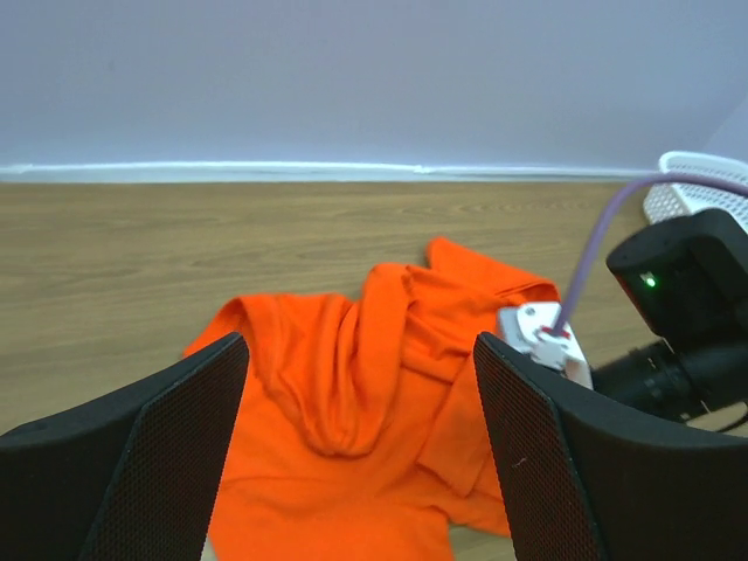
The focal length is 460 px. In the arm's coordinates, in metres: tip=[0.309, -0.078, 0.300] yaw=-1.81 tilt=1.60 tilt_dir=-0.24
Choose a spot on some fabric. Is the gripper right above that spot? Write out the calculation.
Fabric: pixel (359, 450)
Spot straight below the gripper: (303, 534)
Error right in the picture ≈ 0.041 m
Error up in the picture ≈ 0.065 m
Picture right, in the arm's axes = (cos(yaw), sin(yaw)) = (cos(-1.81), sin(-1.81)) = (-0.237, -0.972)
Picture up, in the arm's axes = (-sin(yaw), cos(yaw)) = (0.972, -0.237)
Move = error right * picture right + error up * picture up = 0.041 * (-0.237, -0.972) + 0.065 * (0.972, -0.237) = (0.053, -0.055) m
Target = tip + move = (0.309, -0.078) + (0.053, -0.055) = (0.362, -0.133) m
Length of the move = sqrt(0.053^2 + (-0.055)^2) = 0.076 m
Lined up (within 0.02 m)? 0.076 >= 0.02, so no
